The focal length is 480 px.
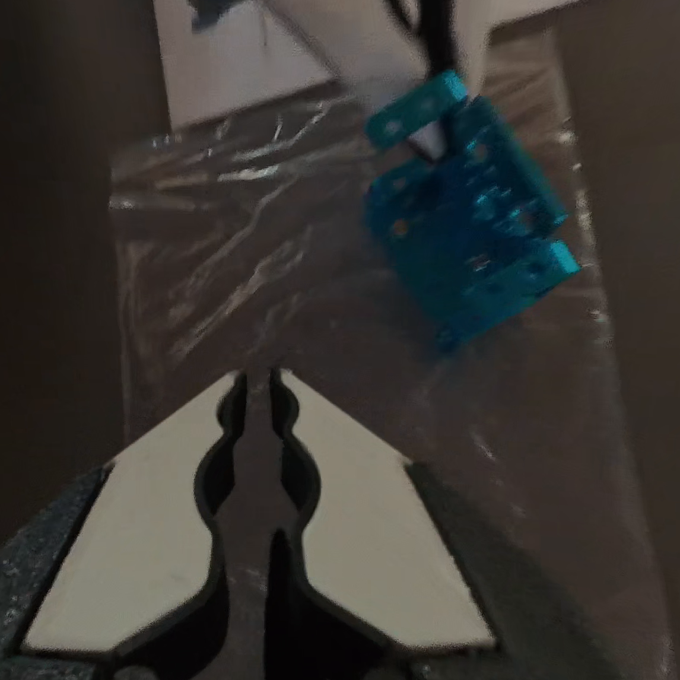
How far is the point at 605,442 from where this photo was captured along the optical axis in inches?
6.52

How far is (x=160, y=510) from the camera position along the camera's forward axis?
7.6 centimetres

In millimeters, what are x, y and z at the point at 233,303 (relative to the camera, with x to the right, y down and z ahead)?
(-43, -13, 189)

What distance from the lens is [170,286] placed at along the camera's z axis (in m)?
0.19

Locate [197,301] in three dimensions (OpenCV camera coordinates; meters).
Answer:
(-0.058, -0.015, 0.191)

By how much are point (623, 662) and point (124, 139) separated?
26.8 centimetres

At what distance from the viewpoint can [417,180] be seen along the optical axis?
0.16 meters

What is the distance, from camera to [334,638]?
0.208 feet

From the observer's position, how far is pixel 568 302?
0.589 feet

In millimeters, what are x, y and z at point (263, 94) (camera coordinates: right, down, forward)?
(-34, -98, 214)

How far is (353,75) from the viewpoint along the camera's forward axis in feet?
0.45

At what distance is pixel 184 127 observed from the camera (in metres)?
0.21

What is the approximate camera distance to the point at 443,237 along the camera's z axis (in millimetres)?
154
